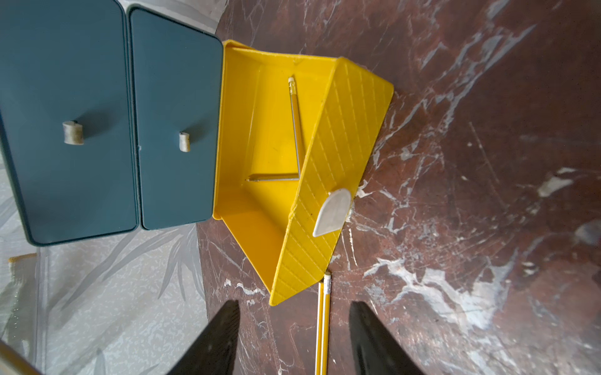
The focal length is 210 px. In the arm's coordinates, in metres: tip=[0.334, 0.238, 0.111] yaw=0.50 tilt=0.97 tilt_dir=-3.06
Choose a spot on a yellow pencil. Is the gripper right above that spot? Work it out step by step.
Yellow pencil: at (328, 275)
Where the gripper would land: (407, 251)
Gap right in the picture ~ -0.072 m
Gap up in the picture ~ -0.046 m
Picture right, in the arm's axes = (cos(yaw), sin(yaw)) = (cos(0.50), sin(0.50)) = (0.878, 0.479)
Picture up, in the arm's axes = (-sin(yaw), cos(yaw)) = (-0.479, 0.878)
Move = gap right * picture right + gap up * picture up = -0.072 * (0.878, 0.479) + (-0.046) * (-0.479, 0.878) = (-0.041, -0.075) m
Target = tip + move = (0.334, 0.238) + (-0.041, -0.075) = (0.293, 0.163) m
Distance to move = sqrt((-0.041)**2 + (-0.075)**2) = 0.085 m
Lined up (within 0.02 m)? 0.085 >= 0.02, so no
